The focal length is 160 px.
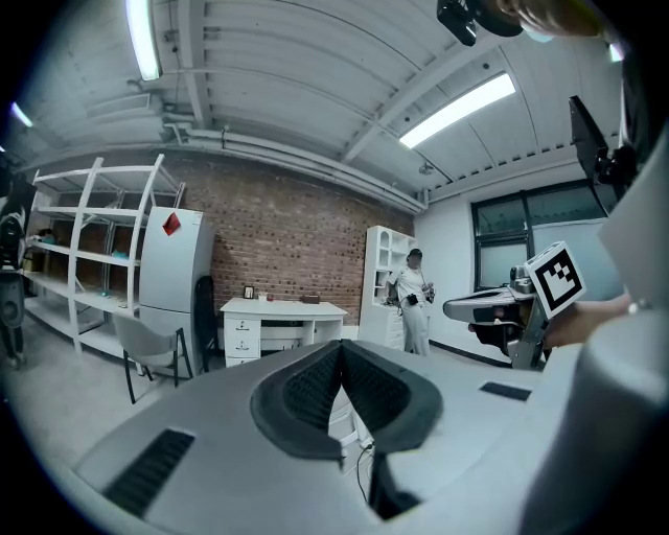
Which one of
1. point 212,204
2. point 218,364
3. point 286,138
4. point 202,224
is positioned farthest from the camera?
point 286,138

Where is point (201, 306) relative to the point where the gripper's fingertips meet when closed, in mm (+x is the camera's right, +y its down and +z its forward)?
(-1213, 318, 1014)

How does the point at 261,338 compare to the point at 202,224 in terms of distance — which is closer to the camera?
the point at 202,224

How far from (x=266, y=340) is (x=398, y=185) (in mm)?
3249

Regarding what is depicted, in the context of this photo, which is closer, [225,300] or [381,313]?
[225,300]

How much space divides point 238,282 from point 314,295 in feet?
3.138

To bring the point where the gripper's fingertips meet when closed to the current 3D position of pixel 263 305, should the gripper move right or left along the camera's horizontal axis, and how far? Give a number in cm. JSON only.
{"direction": "left", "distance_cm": 75.5}

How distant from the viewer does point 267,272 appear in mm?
1813

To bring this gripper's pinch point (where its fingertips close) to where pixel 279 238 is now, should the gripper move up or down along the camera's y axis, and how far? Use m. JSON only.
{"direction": "up", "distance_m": 0.383}

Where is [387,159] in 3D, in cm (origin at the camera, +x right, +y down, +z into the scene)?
(74.9, -157.0, 201.8)

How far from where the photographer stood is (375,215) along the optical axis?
8.417 ft

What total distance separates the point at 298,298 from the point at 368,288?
0.995m

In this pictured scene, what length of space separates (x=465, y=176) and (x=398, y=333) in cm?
272.4

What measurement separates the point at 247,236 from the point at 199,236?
670 mm

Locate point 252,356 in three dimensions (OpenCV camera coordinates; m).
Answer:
(-0.774, 0.846, 1.228)

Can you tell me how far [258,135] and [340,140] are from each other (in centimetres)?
109.8

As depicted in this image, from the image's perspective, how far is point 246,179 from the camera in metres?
1.685

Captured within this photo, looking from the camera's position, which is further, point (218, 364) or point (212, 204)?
point (212, 204)

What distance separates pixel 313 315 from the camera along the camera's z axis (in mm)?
1487

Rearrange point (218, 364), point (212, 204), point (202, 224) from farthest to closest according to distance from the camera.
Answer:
point (212, 204) > point (218, 364) > point (202, 224)

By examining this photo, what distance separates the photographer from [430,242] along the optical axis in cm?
269.5

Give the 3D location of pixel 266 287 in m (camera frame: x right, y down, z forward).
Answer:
(-0.856, 0.277, 1.804)

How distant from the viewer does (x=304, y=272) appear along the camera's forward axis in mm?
2023

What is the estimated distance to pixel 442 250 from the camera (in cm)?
246.7

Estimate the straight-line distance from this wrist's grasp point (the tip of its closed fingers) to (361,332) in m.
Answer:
2.389

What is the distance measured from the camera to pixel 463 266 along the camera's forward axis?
212.2 centimetres

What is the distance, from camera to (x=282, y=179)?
1.895 metres
